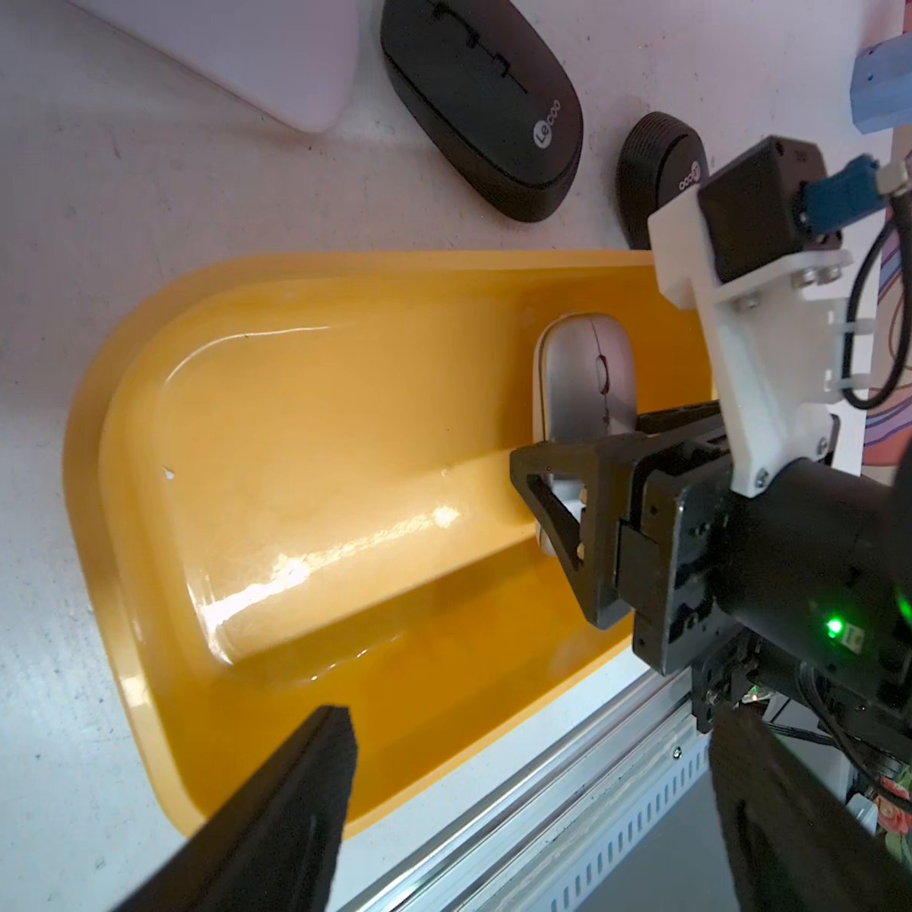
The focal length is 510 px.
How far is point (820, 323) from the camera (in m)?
0.149
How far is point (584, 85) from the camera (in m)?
0.253
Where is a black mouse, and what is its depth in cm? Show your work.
Pixel: (477, 77)
Endpoints: (429, 137), (546, 46)
Size in pixels = sqrt((546 - 429)^2 + (137 - 46)^2) = 148 px
True size ≈ 5.8 cm
Depth = focal length * true size / size in pixels = 510 * 5.8 / 148 = 20.0 cm
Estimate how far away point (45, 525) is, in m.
0.152
